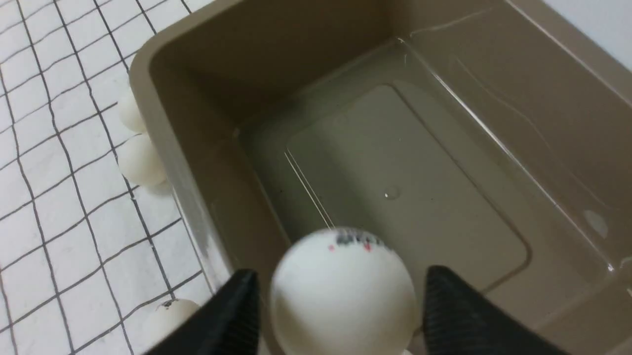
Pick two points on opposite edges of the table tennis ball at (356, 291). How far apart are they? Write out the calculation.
Actual span ~ 3.6 cm
Opposite edges: (271, 291), (414, 291)
Span in the image = 414 - 271 = 143 px
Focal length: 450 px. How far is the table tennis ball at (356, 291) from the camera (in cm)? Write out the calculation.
Depth = focal length * actual span / span in the image = 450 * 3.6 / 143 = 11.3 cm
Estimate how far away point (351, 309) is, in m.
0.10
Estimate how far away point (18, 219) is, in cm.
37.2
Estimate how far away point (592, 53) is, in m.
0.23
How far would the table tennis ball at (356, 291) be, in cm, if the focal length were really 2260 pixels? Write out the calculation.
Depth = focal length * actual span / span in the image = 2260 * 3.6 / 143 = 56.9 cm
